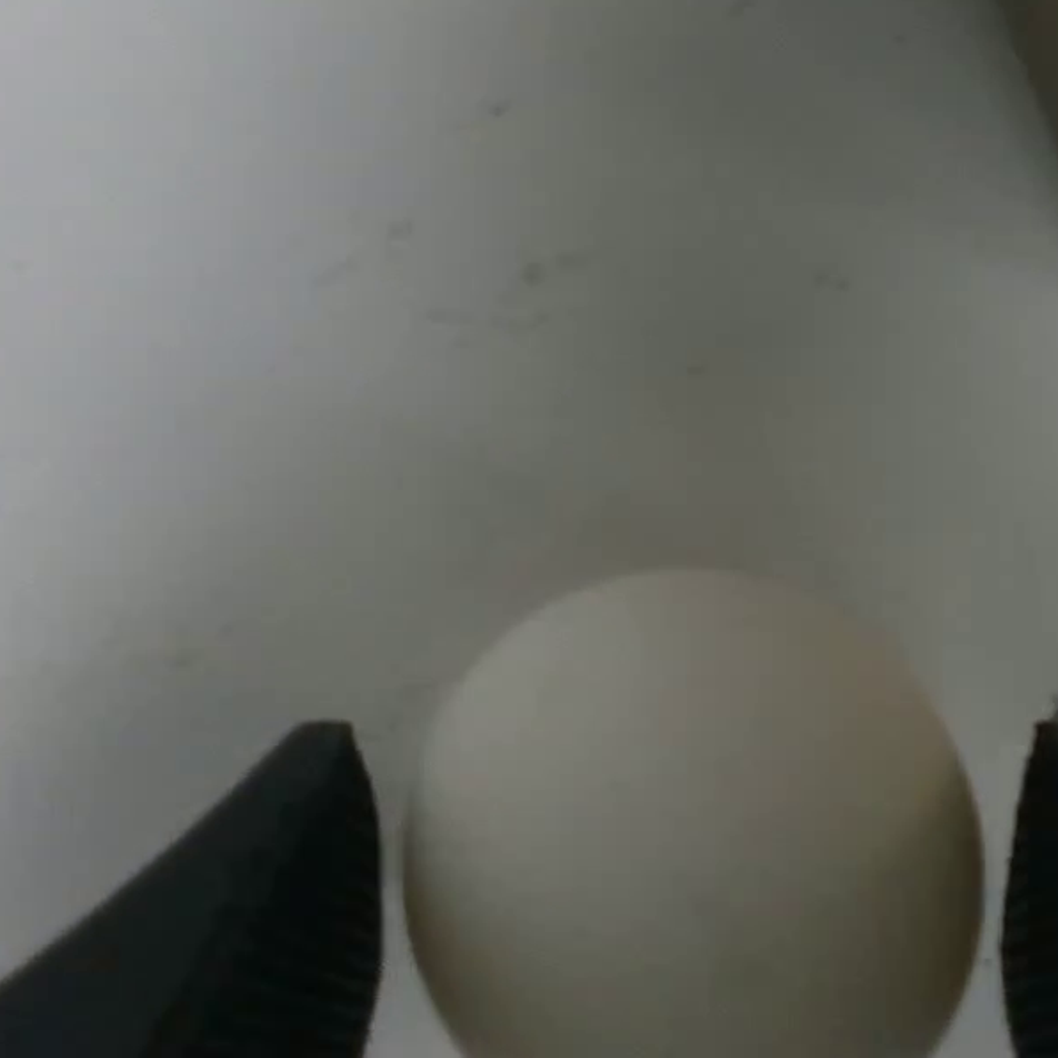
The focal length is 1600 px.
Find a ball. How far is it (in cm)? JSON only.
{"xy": [694, 829], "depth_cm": 11.1}
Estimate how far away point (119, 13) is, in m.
0.14
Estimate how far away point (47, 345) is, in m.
0.14
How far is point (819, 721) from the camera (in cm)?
11.4
